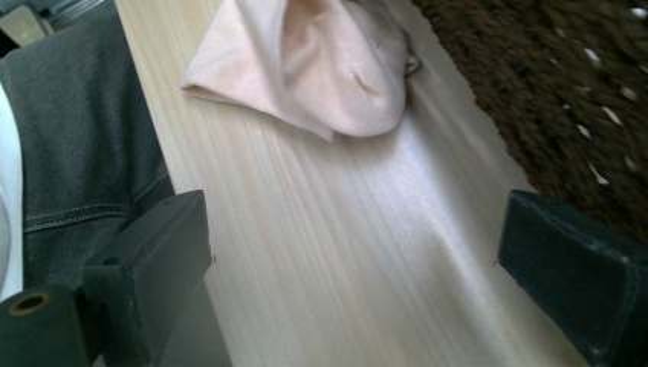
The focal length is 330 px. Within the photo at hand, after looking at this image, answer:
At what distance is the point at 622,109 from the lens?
0.089m

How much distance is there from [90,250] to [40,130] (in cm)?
10.3

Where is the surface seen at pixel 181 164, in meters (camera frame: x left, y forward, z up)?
(0.073, 0.169, 0.010)

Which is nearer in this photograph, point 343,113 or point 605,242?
point 605,242

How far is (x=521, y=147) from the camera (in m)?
0.133

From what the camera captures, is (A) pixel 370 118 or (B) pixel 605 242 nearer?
(B) pixel 605 242

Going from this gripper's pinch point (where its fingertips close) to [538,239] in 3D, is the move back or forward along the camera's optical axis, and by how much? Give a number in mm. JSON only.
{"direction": "back", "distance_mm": 33}

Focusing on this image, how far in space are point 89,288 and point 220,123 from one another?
124 millimetres

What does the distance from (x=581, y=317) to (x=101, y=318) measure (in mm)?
94

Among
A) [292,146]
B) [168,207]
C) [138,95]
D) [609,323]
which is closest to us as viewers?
[609,323]

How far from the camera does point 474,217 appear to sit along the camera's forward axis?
0.141 m

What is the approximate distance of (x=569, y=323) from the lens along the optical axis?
0.234ft

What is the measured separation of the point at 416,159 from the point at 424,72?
4.5cm

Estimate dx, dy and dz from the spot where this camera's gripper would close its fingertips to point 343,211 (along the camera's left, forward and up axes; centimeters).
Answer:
(0.0, 3.8, -0.6)

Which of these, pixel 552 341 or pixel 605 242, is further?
pixel 552 341

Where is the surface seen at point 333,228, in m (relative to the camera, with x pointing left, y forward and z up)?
(-0.005, 0.149, -0.020)

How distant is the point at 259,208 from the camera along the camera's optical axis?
15.7cm

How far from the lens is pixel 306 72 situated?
0.137 metres

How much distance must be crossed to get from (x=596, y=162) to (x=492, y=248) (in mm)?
49

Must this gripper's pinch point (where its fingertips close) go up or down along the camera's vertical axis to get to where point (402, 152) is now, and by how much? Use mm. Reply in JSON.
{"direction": "up", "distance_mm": 21}

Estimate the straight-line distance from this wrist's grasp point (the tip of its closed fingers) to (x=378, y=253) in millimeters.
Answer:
42

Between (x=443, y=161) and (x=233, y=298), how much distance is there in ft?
0.370

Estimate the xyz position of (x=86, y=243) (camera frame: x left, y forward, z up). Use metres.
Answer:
(0.187, 0.260, -0.048)

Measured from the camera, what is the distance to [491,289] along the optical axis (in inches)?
5.23

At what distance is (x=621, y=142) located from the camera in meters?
0.095

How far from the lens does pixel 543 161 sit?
0.125m

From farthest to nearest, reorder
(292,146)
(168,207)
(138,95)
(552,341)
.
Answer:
(138,95), (292,146), (552,341), (168,207)
